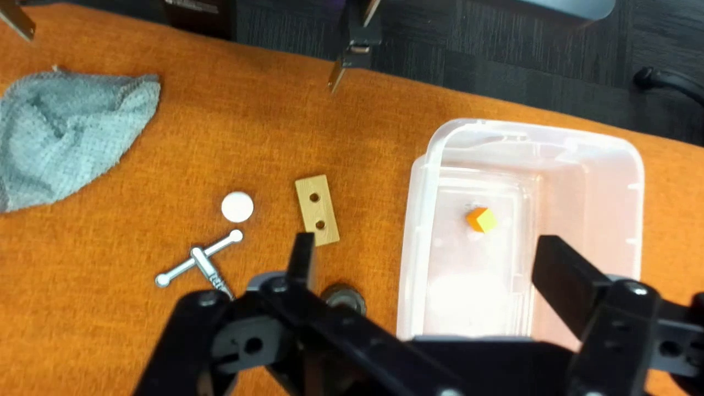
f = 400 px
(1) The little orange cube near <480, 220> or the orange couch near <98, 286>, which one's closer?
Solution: orange couch
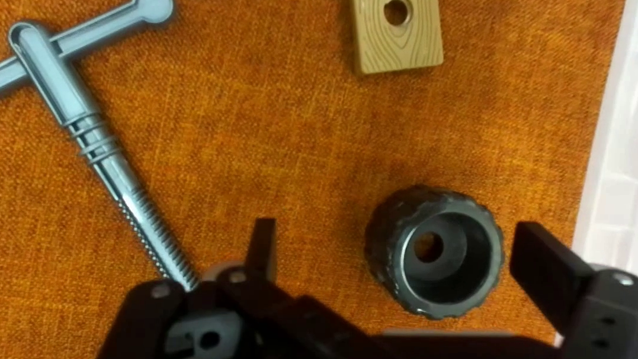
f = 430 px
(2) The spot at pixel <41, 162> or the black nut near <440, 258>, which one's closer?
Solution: spot at pixel <41, 162>
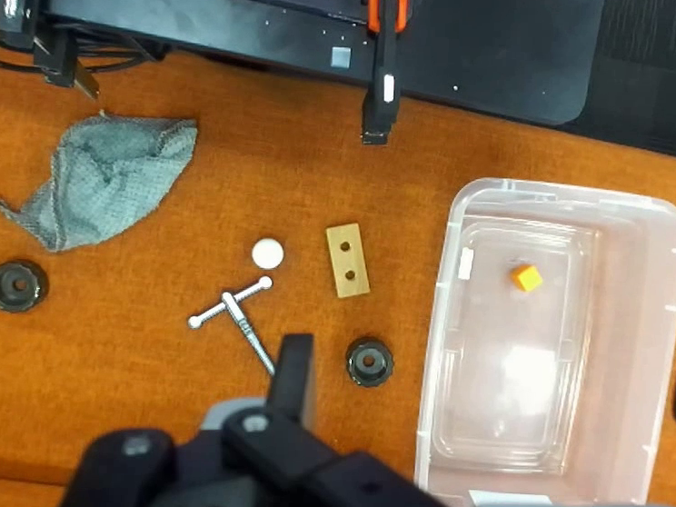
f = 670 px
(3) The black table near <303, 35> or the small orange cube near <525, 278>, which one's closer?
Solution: black table
